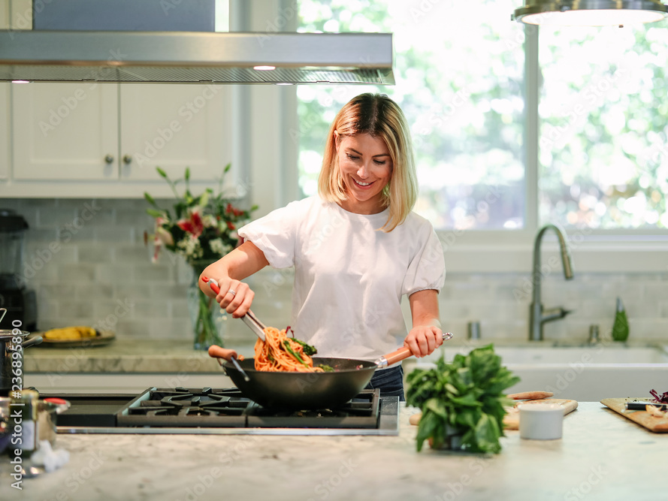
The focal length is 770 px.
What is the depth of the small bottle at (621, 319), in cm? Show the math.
Edge pixels: (620, 298), (614, 340)
Actual span ~ 18.7 cm
Apparent span = sqrt((620 - 614)**2 + (340 - 298)**2) = 42 px
Distance from the camera = focal length * actual span / apparent span = 770 * 18.7 / 42 = 342.8 cm
